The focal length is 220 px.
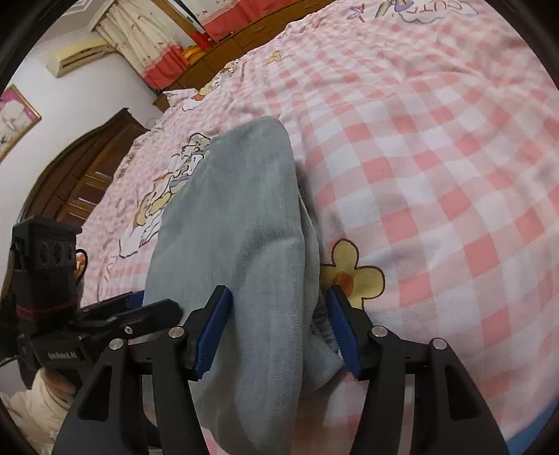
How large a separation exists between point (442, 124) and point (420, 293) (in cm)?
12.1

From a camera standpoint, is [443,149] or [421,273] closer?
[421,273]

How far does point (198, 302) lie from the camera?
0.415 feet

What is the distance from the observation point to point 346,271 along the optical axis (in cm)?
9.6

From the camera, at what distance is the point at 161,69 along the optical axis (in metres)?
1.581

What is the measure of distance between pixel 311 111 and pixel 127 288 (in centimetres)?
31.3

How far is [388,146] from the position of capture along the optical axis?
112 millimetres

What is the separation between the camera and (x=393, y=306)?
0.080 m

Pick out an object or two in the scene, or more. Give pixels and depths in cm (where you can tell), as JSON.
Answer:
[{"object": "wooden headboard", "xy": [87, 175]}, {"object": "pants", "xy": [245, 228], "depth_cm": 12.0}, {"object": "sheet", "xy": [437, 175], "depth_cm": 9.5}]

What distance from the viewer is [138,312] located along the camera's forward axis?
0.113 metres

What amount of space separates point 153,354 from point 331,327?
0.077m

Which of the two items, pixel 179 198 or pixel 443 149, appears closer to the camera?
pixel 443 149

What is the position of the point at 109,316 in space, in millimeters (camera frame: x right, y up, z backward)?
(-163, -77, -148)

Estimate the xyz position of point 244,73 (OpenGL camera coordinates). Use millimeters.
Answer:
(-96, 433, -452)

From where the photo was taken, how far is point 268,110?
255mm

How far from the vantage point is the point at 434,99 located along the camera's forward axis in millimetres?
110

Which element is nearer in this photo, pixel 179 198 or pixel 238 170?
pixel 238 170

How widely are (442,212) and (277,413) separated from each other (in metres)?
0.122
